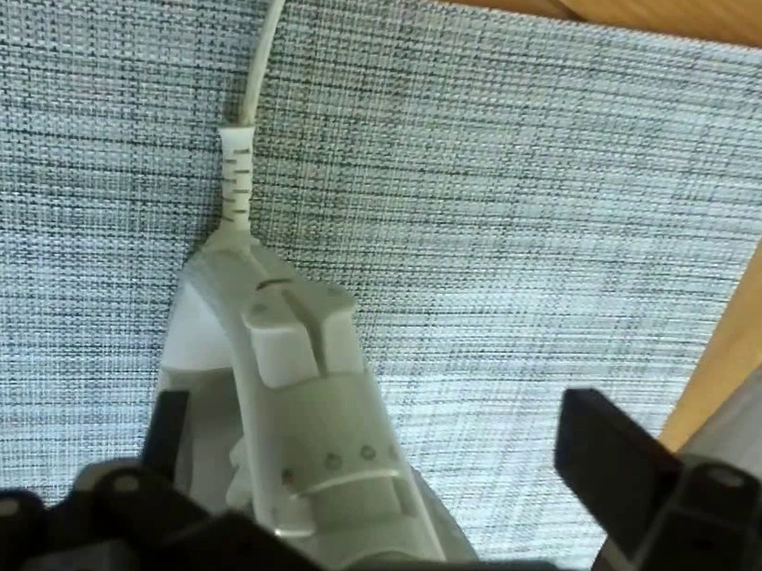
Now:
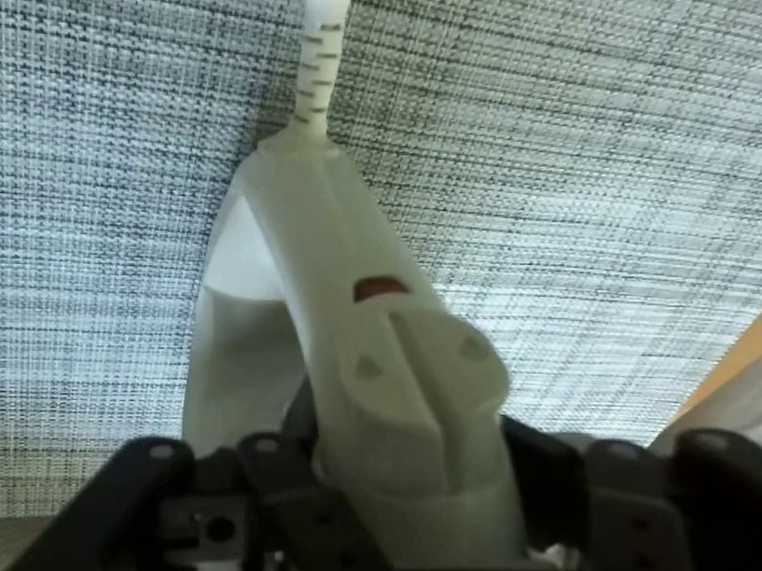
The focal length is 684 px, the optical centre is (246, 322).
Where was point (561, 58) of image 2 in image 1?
[434, 181]
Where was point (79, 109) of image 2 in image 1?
[35, 256]
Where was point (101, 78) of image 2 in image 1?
[50, 231]
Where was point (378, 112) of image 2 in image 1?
[284, 236]
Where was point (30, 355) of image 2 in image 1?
[11, 463]
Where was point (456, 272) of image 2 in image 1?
[385, 364]
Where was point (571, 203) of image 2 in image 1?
[476, 297]
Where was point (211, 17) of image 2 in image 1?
[133, 177]
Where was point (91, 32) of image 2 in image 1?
[39, 197]
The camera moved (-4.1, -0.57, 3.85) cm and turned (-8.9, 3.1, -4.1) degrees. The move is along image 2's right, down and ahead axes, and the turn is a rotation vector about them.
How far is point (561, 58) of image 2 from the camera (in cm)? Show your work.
In image 1: (434, 181)
Lens distortion: small
Corrected for the turn = (434, 181) rotated by (8.9, -3.1, 4.1) degrees = (416, 82)
Parallax in x = 416 − 561 = -145 px
Pixels from centre = 416 − 246 = 170 px
Depth = (focal length × move right − pixels from centre × move ahead) ÷ parallax = (684 × (-4.1) − 170 × 3.85) ÷ (-145) = (-2804.4 − 654.5) ÷ (-145) = -3458.9 ÷ (-145) = 23.9 cm
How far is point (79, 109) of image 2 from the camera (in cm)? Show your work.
In image 1: (35, 256)
Lens distortion: small
Corrected for the turn = (35, 256) rotated by (8.9, -3.1, 4.1) degrees = (-4, 127)
Parallax in x = -4 − 79 = -83 px
Pixels from centre = -4 − 246 = -250 px
Depth = (focal length × move right − pixels from centre × move ahead) ÷ parallax = (684 × (-4.1) − (-250) × 3.85) ÷ (-83) = (-2804.4 − (-962.5)) ÷ (-83) = -1841.9 ÷ (-83) = 22.2 cm
